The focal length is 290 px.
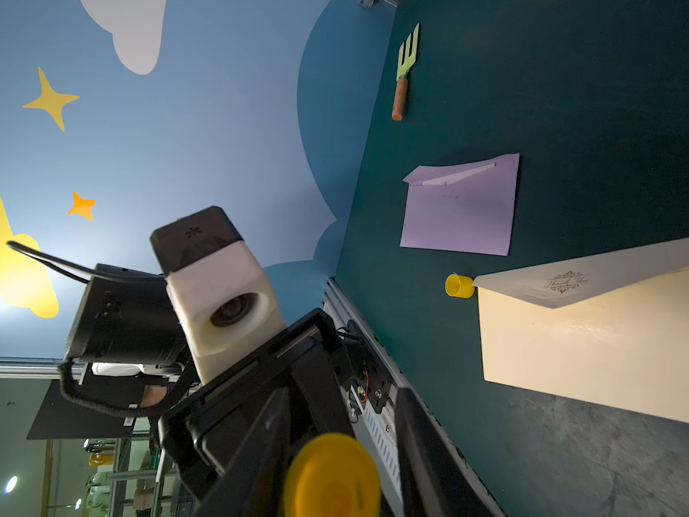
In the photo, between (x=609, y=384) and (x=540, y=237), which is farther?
(x=540, y=237)

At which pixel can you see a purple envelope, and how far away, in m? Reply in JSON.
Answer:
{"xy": [458, 215], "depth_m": 0.408}

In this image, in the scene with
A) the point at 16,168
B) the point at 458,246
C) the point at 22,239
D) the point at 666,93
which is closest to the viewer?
the point at 666,93

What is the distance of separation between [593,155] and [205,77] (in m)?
0.694

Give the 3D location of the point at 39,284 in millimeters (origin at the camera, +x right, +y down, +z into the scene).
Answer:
(-682, 53, 629)

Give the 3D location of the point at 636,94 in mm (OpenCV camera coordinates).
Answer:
(239, -126, 242)

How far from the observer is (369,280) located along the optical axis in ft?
2.053

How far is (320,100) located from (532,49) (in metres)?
0.474

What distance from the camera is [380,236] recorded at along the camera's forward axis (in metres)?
0.605

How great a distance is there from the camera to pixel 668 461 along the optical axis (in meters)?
0.210

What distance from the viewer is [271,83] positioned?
25.70 inches

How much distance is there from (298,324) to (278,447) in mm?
98

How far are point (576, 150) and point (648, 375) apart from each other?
182 mm

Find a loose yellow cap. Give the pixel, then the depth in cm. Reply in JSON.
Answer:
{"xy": [458, 285], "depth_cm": 37.5}

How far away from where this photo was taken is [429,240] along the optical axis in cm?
46.0

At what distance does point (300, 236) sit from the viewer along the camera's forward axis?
0.772 metres

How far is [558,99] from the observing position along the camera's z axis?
0.982ft

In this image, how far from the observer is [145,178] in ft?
2.074
